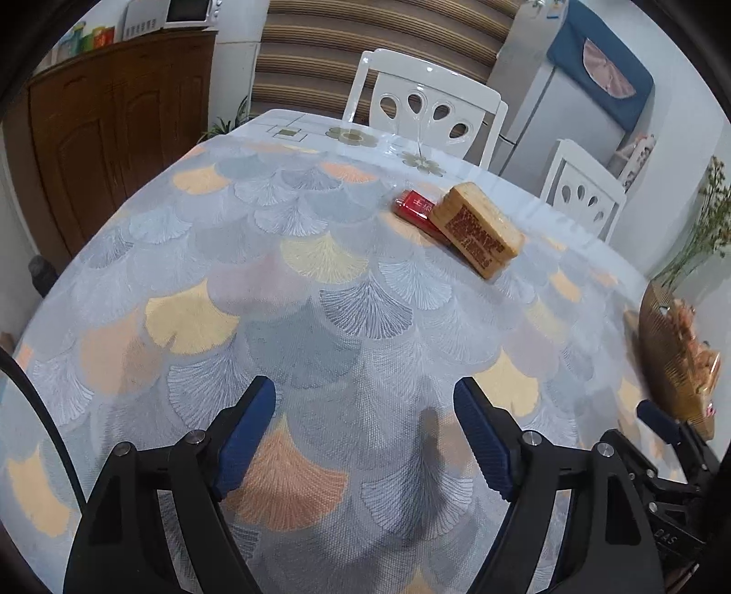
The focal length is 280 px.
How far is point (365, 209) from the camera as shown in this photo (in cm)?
22.3

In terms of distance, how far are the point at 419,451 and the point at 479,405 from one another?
4.2 cm

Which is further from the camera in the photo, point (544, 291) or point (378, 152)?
point (378, 152)

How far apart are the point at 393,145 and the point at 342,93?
1.263m

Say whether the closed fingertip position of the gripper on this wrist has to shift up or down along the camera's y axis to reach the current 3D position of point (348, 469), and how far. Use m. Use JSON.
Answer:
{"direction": "down", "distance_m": 0.034}

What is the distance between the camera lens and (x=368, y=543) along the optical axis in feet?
0.277

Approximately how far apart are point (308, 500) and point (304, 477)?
0.033 feet

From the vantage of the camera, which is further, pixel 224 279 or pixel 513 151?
pixel 513 151

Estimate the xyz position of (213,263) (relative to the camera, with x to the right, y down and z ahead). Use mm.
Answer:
(-89, -25, 149)

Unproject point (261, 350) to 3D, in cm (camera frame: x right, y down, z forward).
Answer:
(-4.8, 2.1, 12.6)

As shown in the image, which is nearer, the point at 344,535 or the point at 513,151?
the point at 344,535

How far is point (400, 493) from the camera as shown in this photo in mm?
102

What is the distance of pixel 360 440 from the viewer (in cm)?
11.3

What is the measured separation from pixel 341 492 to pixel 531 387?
0.449 ft

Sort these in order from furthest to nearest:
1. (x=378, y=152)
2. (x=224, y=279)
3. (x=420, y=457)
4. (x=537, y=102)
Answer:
(x=537, y=102) → (x=378, y=152) → (x=224, y=279) → (x=420, y=457)

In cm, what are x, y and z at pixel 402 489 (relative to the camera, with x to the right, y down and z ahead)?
(1.7, 8.0, 10.3)

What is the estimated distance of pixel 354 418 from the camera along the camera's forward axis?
0.119 m

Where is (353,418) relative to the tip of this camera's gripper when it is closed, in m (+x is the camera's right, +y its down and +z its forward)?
(-0.004, 0.016, -0.012)

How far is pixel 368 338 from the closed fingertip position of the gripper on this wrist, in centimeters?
2.4

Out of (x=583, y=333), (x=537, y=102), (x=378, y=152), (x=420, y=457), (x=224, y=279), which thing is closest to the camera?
(x=420, y=457)

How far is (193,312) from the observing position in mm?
127

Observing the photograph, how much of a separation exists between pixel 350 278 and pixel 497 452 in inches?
5.00

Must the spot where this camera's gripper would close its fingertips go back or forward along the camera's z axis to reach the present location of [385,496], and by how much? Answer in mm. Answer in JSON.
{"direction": "back", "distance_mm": 31}

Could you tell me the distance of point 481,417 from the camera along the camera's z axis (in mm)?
87

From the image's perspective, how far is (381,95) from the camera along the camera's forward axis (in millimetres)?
496

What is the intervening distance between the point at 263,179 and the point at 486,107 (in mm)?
588

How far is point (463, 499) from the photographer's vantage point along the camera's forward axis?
10.5 cm
